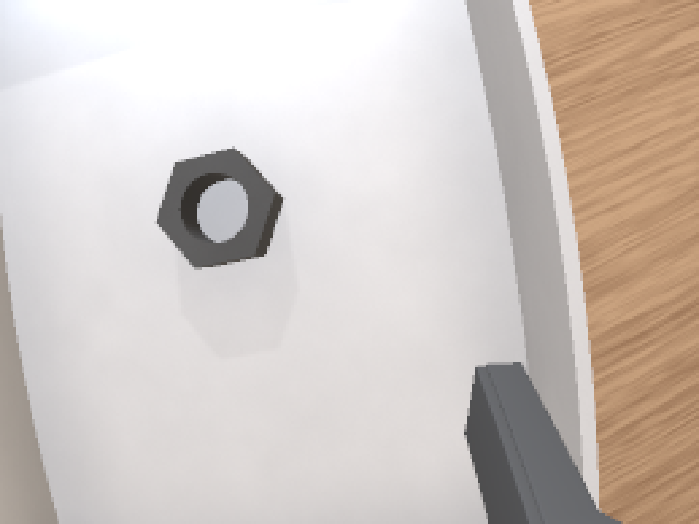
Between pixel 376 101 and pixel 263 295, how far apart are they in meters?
0.09

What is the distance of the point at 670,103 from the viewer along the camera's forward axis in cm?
22.1

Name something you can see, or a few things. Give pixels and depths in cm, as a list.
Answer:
- nut (190, 195): 21.5 cm
- bin (379, 139): 22.4 cm

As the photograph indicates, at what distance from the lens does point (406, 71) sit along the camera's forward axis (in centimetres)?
22.3

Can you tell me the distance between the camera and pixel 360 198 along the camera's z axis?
22.4 cm

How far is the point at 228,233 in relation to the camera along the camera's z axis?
0.745 ft

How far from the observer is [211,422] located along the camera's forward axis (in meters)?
0.23

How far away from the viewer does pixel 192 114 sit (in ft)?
0.75

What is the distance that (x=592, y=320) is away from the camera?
22.3cm

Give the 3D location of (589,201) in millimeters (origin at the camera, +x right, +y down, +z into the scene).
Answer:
(93, -24, 223)

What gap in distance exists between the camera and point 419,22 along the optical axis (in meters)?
0.22

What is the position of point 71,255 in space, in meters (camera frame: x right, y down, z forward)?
(-0.114, -0.003, 0.231)
